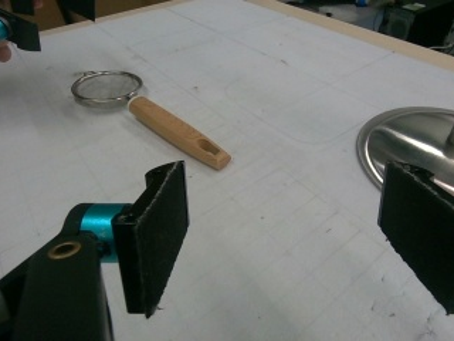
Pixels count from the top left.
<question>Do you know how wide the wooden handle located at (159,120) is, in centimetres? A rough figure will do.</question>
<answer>2 cm.</answer>
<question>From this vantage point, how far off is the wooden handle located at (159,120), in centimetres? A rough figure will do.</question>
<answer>27 cm.</answer>
